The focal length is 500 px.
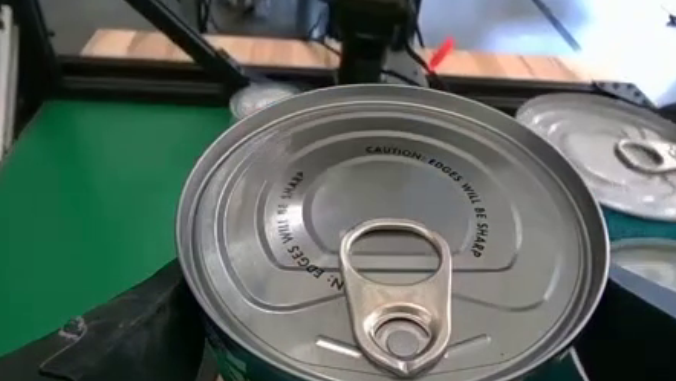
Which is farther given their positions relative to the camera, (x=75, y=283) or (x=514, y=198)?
(x=75, y=283)

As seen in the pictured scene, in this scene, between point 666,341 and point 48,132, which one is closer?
point 666,341

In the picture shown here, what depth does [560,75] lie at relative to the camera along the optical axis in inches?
28.30

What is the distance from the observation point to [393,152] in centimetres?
11.1

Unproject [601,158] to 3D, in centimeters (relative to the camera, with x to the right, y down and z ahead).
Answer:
(11.1, -1.3, 20.4)

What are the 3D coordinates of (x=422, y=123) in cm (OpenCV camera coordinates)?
(2.0, -1.5, 11.4)

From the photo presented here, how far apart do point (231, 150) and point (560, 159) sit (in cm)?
7.0

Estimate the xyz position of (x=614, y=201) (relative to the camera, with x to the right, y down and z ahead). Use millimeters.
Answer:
(102, 4, 180)

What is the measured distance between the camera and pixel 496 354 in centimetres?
7.9

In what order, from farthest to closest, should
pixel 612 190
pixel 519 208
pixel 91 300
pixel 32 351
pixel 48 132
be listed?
pixel 48 132
pixel 91 300
pixel 612 190
pixel 519 208
pixel 32 351

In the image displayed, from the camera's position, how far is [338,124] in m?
0.113

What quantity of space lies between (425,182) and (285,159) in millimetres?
30

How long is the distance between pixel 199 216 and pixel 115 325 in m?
0.027

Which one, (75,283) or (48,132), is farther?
(48,132)

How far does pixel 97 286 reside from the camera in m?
0.382

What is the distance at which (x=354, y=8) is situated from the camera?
0.507 metres

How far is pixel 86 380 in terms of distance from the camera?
61 millimetres

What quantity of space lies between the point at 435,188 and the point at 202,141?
1.503 ft

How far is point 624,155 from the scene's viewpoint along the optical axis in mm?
204

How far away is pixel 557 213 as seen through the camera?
97mm

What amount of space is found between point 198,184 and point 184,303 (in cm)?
2.3

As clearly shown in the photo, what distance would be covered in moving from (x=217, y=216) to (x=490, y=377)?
5.6cm

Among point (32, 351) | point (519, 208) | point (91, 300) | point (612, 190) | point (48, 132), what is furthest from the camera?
point (48, 132)
